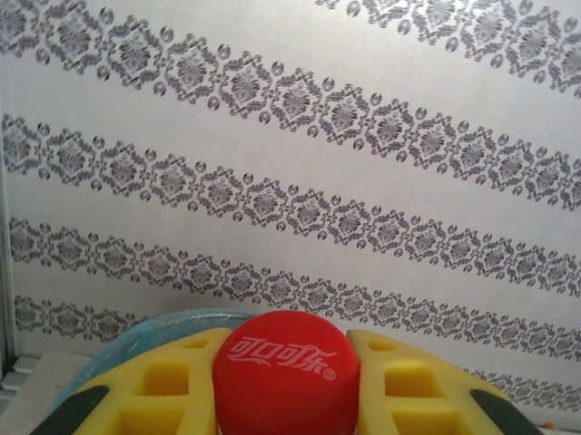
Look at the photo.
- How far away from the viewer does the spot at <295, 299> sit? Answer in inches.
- 21.7 in.
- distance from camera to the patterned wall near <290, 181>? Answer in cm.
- 45.8 cm.
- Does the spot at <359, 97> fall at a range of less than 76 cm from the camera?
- Yes.
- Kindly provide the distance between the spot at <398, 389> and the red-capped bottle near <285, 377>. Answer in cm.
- 2.1 cm.
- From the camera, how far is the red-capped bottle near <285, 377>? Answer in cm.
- 7.0 cm.
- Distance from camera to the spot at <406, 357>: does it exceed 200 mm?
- No.
